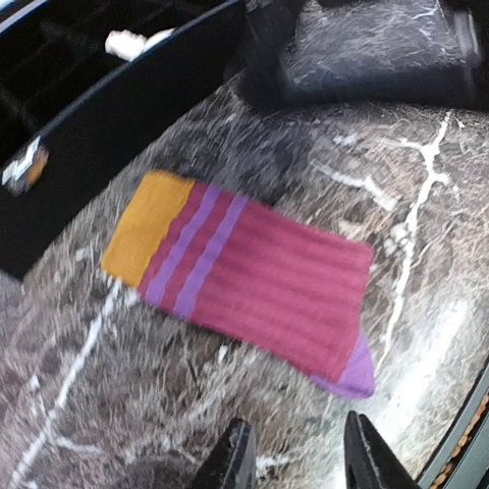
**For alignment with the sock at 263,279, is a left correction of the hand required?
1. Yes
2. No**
1.

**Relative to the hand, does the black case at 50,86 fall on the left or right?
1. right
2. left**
2.

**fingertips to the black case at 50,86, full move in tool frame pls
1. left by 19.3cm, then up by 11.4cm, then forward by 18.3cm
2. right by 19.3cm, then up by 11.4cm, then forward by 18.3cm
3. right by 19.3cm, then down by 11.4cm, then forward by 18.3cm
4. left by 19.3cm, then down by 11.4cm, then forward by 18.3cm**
1.

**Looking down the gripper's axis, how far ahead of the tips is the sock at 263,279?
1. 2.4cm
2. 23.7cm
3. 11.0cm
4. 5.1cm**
3.

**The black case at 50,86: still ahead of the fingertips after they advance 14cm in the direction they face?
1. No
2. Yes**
2.

